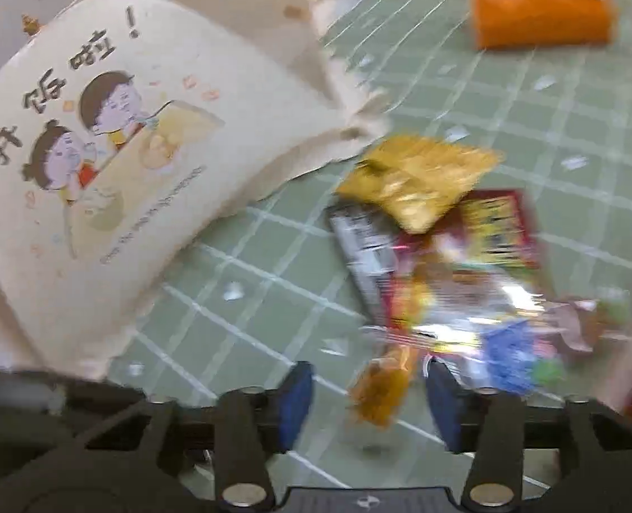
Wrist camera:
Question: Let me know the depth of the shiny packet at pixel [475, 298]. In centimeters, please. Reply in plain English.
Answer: The image puts the shiny packet at pixel [475, 298] at a depth of 23.3 cm.

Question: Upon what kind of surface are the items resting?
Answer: The items are resting on a green surface marked with a pattern of pale grid lines.

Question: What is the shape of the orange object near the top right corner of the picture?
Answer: The visible part of the orange object is roughly rectangular.

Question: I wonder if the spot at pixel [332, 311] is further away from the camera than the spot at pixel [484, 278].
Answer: yep

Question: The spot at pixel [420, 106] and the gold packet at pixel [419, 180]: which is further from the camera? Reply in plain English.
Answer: Between the gold packet at pixel [419, 180] and the spot at pixel [420, 106], the one that lies farther from the camera is the spot at pixel [420, 106].

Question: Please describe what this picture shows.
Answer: The picture shows a pale fabric item printed with two cartoon children and Korean text, lying beside a cluster of shiny, colourful packets, with a dark gripper in the foreground.

